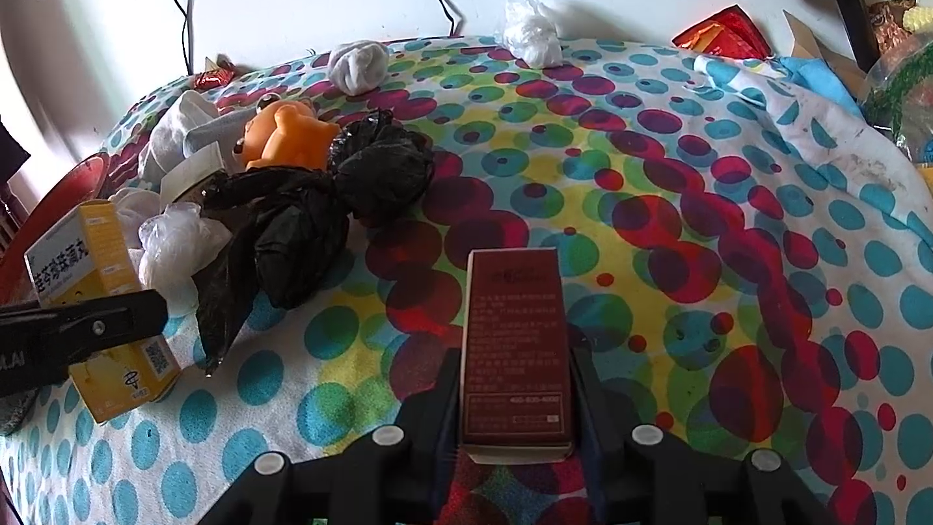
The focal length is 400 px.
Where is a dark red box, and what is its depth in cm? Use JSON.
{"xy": [514, 390], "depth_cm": 9.6}
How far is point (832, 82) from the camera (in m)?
0.22
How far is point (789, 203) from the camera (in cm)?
17.3
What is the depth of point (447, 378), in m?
0.10
